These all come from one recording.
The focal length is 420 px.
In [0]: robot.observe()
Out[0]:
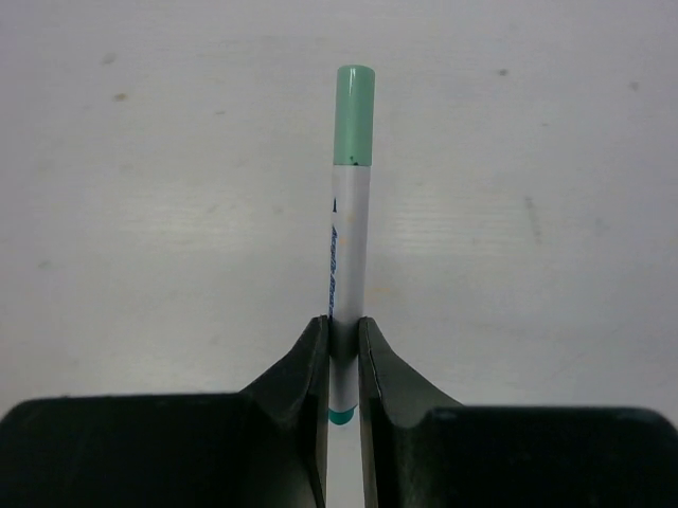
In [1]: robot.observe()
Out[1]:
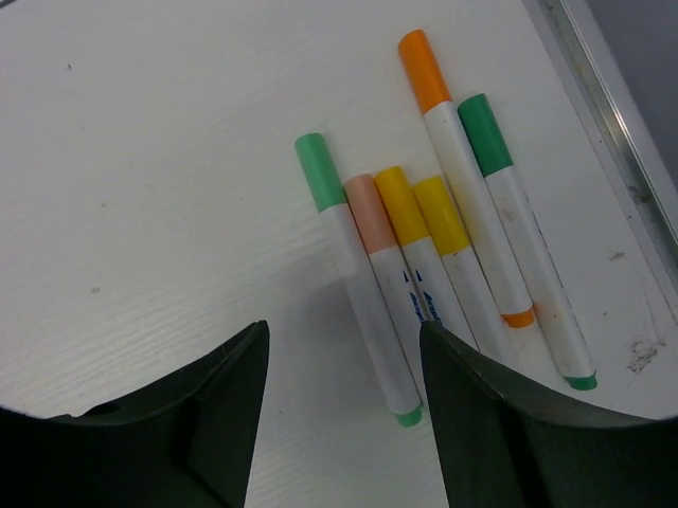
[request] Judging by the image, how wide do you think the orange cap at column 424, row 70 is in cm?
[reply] 1.2 cm.
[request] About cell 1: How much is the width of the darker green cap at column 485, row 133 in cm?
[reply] 1.1 cm.
